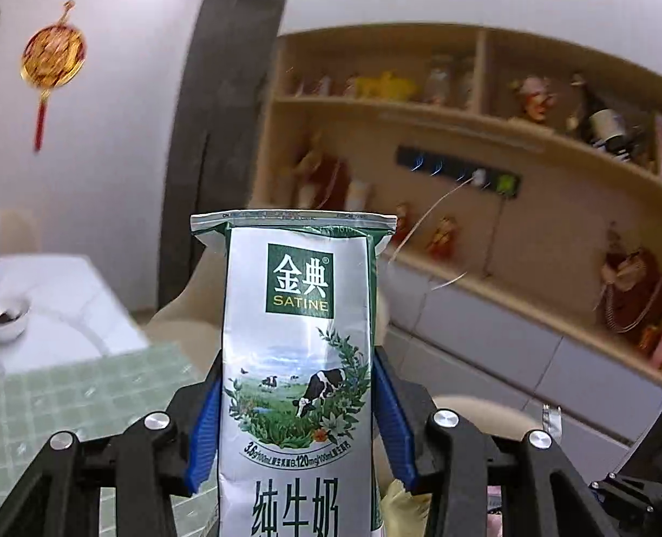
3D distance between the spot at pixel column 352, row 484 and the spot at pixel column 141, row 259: 218.8 cm
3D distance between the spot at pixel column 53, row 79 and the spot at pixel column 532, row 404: 240.0 cm
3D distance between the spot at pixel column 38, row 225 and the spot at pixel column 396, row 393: 199.8 cm
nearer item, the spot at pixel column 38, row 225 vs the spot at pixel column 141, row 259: The spot at pixel column 38, row 225
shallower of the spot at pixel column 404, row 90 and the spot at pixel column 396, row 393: The spot at pixel column 396, row 393
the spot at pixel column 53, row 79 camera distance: 103.3 cm
